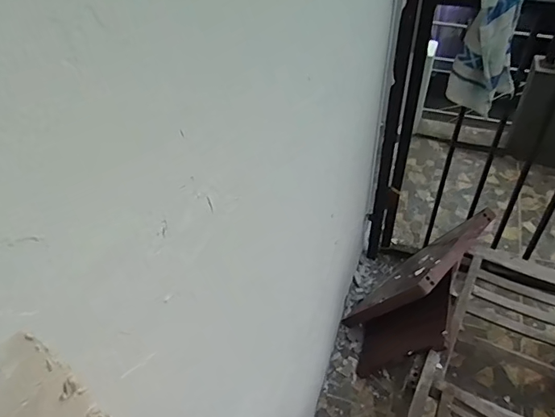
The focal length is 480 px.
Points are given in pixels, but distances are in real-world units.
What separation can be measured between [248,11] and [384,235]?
1.019m

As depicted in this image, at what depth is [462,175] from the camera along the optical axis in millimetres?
2424

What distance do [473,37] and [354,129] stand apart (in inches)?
20.29

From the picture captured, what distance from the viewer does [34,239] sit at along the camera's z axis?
22.4cm

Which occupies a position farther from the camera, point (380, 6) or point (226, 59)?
point (226, 59)

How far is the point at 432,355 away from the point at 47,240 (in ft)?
4.321

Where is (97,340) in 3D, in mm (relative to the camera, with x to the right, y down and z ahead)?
(-105, 78, 289)

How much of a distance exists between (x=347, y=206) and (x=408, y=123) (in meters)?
0.407

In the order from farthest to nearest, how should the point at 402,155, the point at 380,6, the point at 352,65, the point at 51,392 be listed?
the point at 402,155 > the point at 352,65 > the point at 380,6 > the point at 51,392

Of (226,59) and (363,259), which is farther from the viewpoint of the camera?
(363,259)

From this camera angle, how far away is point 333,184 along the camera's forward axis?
6.159 feet

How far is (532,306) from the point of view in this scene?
5.183ft

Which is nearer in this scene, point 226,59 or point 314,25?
point 314,25

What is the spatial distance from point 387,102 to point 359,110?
0.373ft

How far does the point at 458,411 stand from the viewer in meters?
1.179

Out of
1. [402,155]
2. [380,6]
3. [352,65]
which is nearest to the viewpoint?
[380,6]

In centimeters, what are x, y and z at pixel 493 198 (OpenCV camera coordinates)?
(109.6, -5.4, 236.3)

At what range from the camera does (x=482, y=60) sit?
1323 mm

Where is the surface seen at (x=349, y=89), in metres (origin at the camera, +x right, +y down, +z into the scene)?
(0.251, -0.404, 1.627)

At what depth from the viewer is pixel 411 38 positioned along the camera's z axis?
1.395 m

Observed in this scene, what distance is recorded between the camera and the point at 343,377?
165.5 centimetres

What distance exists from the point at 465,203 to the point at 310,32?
3.956 feet

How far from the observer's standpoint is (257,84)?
181.3 centimetres
